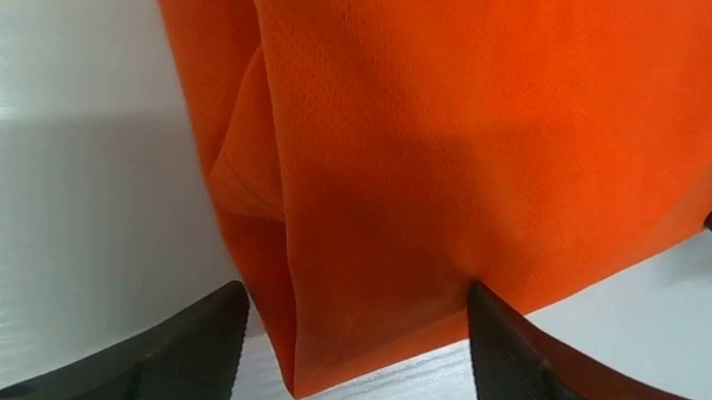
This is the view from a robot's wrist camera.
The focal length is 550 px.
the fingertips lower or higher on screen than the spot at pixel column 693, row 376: higher
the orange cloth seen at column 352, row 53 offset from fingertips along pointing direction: 0.014 m
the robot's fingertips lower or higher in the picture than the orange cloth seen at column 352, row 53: lower
